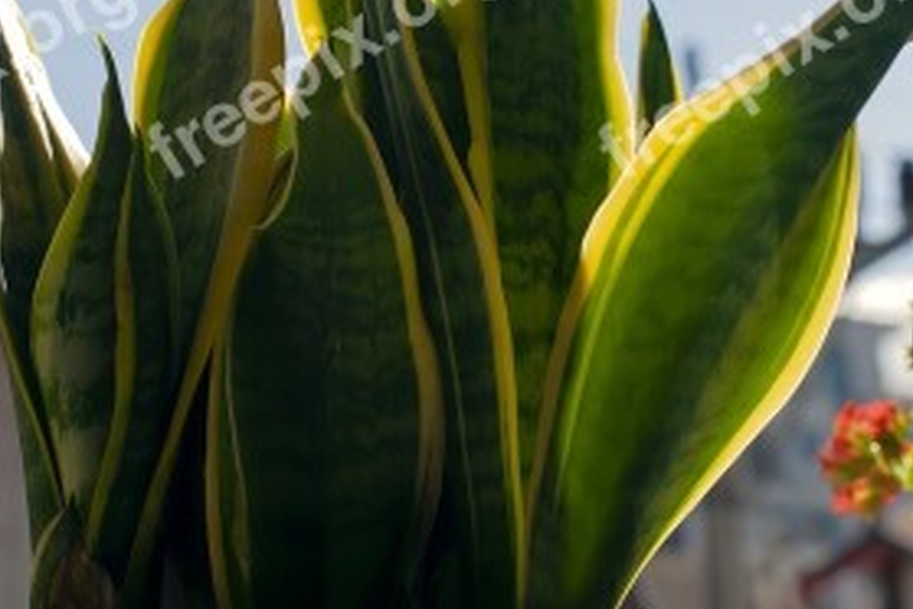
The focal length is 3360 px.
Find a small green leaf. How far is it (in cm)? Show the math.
Position in the image: (83, 309)
Endpoints: (83, 522), (106, 50)
Size in the image = sqrt((106 - 83)**2 + (522 - 50)**2) = 473 px
True size ~ 9.6 cm
Depth = focal length * true size / size in the image = 3360 * 9.6 / 473 = 68.2 cm
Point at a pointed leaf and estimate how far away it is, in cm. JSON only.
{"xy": [420, 158], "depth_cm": 69.7}
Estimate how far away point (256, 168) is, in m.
0.700
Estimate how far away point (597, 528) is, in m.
0.695
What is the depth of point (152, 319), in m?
0.686
